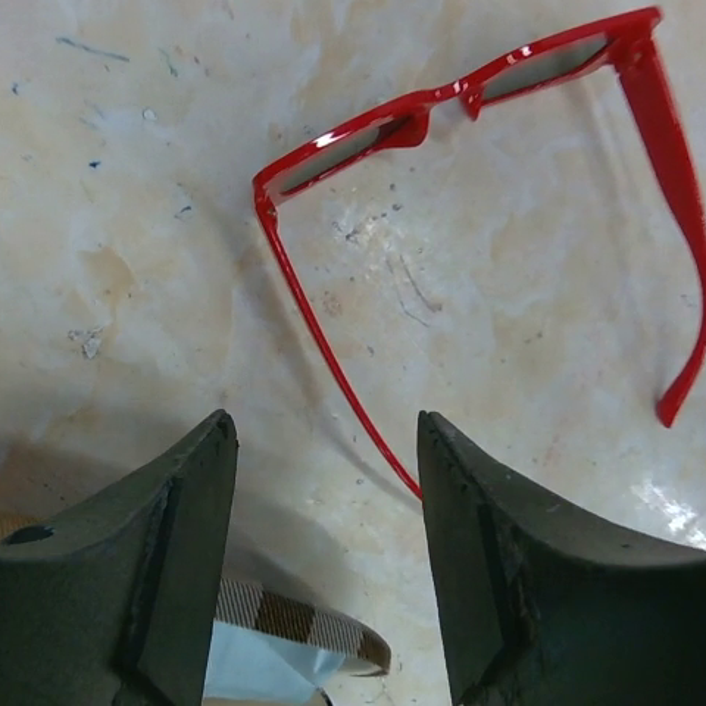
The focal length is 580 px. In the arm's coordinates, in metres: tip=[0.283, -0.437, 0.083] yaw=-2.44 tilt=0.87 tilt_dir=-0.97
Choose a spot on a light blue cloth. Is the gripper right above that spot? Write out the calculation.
Light blue cloth: at (255, 665)
Going straight down, the gripper lands at: (308, 403)
Error right in the image ≈ -0.020 m
Error up in the image ≈ -0.093 m
Image right, in the arm's axes = (cos(yaw), sin(yaw)) = (cos(-2.44), sin(-2.44)) = (-0.764, -0.645)
Image up, in the arm's axes = (-sin(yaw), cos(yaw)) = (0.645, -0.764)
Move = error right × image right + error up × image up = -0.020 × (-0.764, -0.645) + (-0.093) × (0.645, -0.764) = (-0.045, 0.084) m
Goal = tip + move = (0.283, -0.437) + (-0.045, 0.084) = (0.238, -0.353) m
Distance to move = √((-0.045)² + 0.084²) = 0.095 m
Lined up (within 0.02 m)? 0.095 ≥ 0.02, so no
